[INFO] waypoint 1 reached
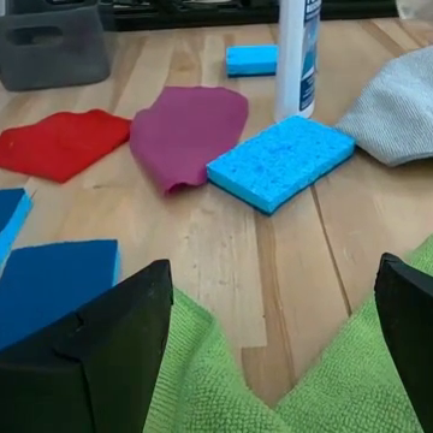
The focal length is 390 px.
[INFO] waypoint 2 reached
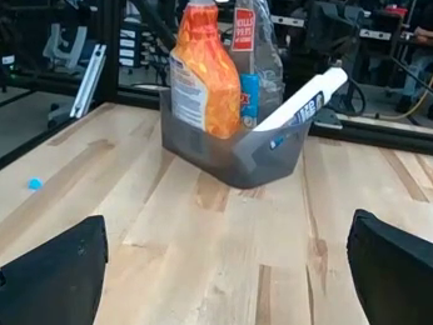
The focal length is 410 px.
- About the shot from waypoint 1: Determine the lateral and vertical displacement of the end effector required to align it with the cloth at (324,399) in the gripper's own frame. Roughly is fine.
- Depth aside, aligning with the cloth at (324,399) needs a move of 0.02 meters right and 0.07 meters down.
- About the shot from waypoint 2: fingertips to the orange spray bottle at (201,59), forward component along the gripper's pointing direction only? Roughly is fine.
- Along where the gripper points, the separation between its tips and the orange spray bottle at (201,59) is 0.41 meters.
